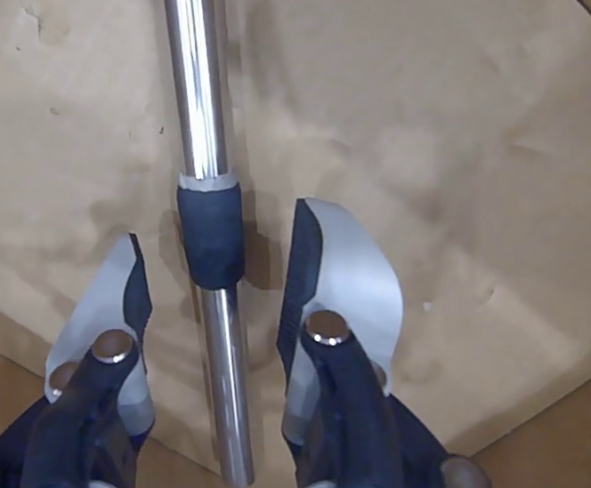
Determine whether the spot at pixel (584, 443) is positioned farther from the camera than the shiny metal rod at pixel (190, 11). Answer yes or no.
Yes
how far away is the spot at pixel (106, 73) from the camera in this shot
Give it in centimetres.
Estimated at 11.9cm.
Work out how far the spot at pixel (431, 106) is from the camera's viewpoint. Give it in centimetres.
Roughly 12.8cm from the viewpoint.
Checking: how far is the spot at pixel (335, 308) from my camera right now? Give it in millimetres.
Somewhere near 95mm.
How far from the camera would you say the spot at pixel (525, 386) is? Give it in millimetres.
The depth is 182mm.
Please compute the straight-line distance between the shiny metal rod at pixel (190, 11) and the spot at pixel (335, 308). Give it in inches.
I get 3.2in.
